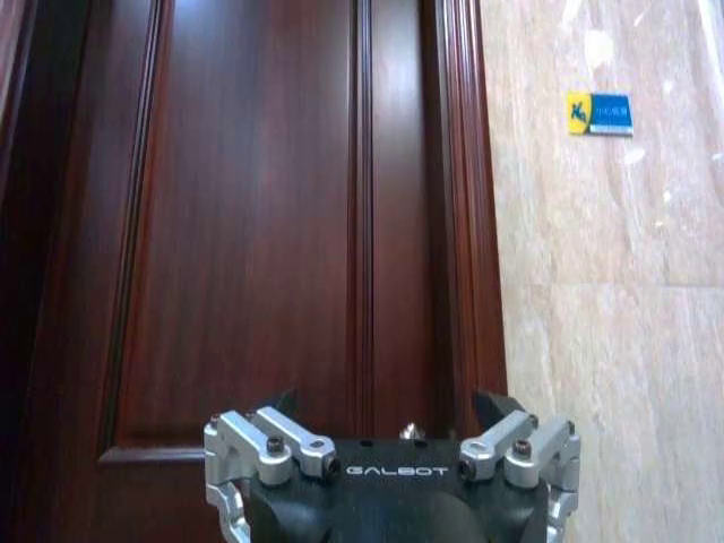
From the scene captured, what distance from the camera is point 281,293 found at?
650 millimetres

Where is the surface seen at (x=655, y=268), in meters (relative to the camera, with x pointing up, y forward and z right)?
(0.006, 0.609, 0.469)

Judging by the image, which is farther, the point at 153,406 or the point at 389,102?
the point at 389,102

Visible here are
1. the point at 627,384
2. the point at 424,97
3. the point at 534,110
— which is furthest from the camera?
the point at 424,97

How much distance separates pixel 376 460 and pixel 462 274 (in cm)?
46.7

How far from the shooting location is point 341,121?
722 millimetres

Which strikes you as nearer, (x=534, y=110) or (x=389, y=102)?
(x=534, y=110)

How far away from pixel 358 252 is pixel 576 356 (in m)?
0.378

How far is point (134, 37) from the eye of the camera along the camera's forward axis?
0.717m

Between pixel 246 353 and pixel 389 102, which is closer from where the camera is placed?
pixel 246 353

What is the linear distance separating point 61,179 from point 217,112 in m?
0.282

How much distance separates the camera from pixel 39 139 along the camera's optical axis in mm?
603

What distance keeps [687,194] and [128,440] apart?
3.241 ft

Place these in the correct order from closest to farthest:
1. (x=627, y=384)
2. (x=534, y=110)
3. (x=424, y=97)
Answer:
(x=627, y=384) < (x=534, y=110) < (x=424, y=97)

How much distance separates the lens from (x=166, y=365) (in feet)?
2.004

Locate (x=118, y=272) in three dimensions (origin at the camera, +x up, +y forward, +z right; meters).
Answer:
(0.002, 0.631, -0.439)

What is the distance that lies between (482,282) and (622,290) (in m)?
0.238

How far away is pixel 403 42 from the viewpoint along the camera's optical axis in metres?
0.759

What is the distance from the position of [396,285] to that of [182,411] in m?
0.393

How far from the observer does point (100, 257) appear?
0.633 m

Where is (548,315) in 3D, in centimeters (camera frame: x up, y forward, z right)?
(-4.9, 58.1, 27.8)

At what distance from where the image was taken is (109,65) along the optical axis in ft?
2.298

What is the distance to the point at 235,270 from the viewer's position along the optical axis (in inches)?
25.65
